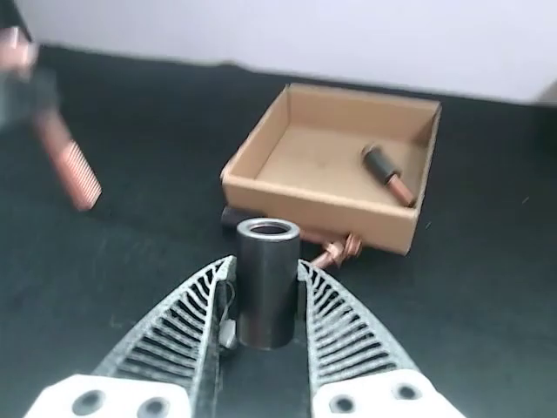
Planning a pinch grasp on the upright sleeve located at [267, 296]: how wide is it? 1.8 cm
Need depth of the upright sleeve located at [267, 296] from the camera. 11.9 cm
In the real world, how long is the upright sleeve located at [267, 296]? 4.1 cm
